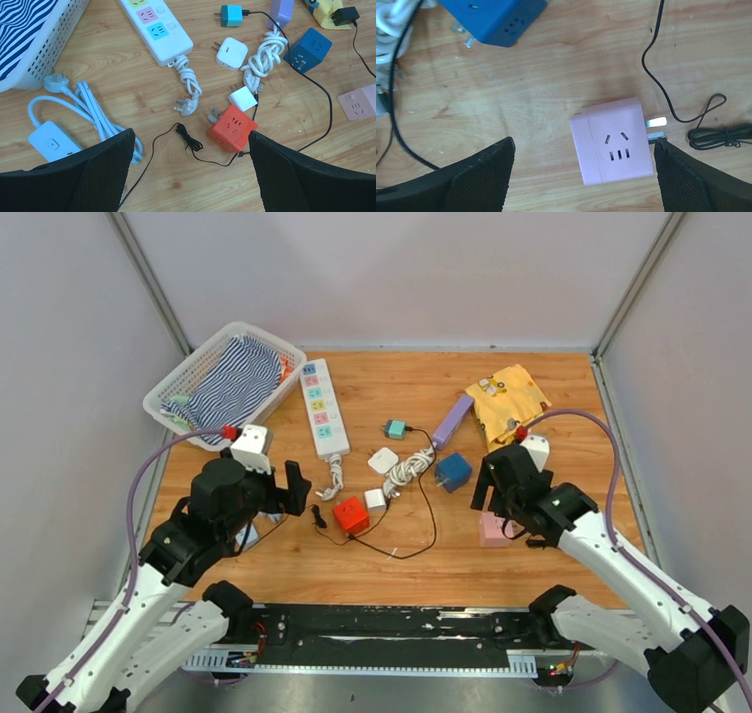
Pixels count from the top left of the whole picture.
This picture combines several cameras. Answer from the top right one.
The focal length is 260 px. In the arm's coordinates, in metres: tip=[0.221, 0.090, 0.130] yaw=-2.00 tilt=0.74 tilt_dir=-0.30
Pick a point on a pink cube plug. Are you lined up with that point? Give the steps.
Pink cube plug: pixel (612, 140)
Spot straight below the gripper: (595, 125)
Gap right in the image ≈ 0.014 m
Gap up in the image ≈ -0.011 m
Image right, in the arm's axes = (cos(yaw), sin(yaw)) = (cos(-2.00), sin(-2.00)) = (-0.416, -0.909)
Image up, in the arm's axes = (-sin(yaw), cos(yaw)) = (0.909, -0.416)
Move = gap right * image right + gap up * image up = 0.014 * (-0.416, -0.909) + (-0.011) * (0.909, -0.416) = (-0.016, -0.008) m
Target = tip + move = (0.221, 0.090) + (-0.016, -0.008) = (0.205, 0.082) m
Length of the move = sqrt((-0.016)^2 + (-0.008)^2) = 0.018 m
Lined up (within 0.02 m)? 0.018 < 0.02, so yes
